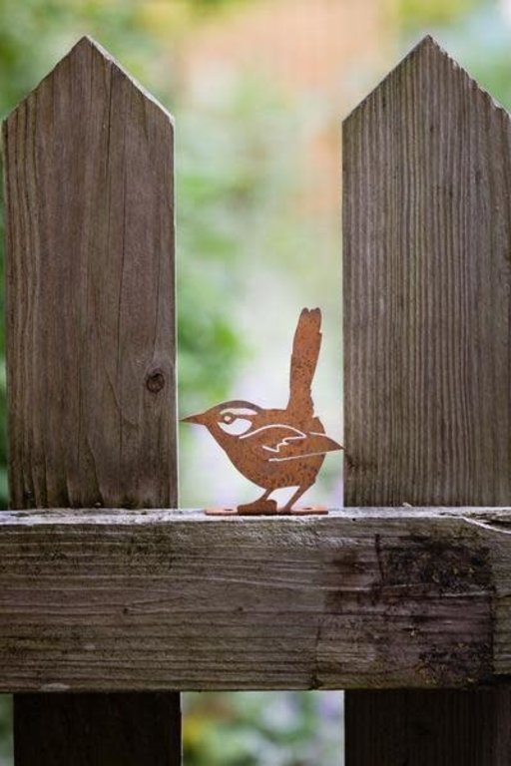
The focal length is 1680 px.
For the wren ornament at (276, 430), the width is 8.0 cm.
